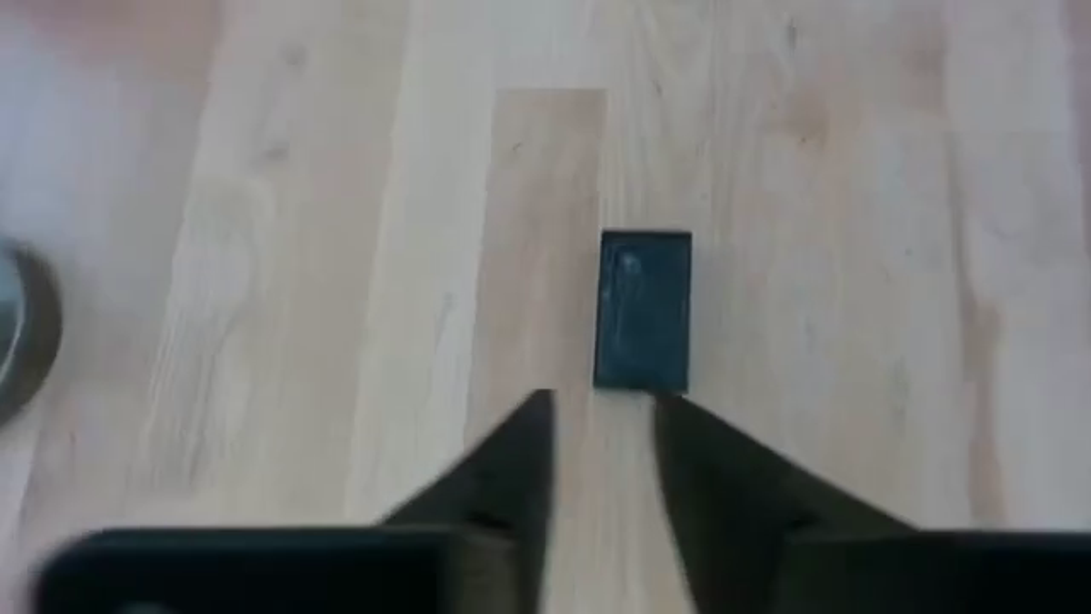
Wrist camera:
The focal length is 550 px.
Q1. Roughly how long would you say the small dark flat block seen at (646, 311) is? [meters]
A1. approximately 0.058 m

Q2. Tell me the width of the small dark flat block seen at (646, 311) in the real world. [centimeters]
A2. approximately 3.3 cm

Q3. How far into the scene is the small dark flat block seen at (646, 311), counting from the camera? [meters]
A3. approximately 0.197 m

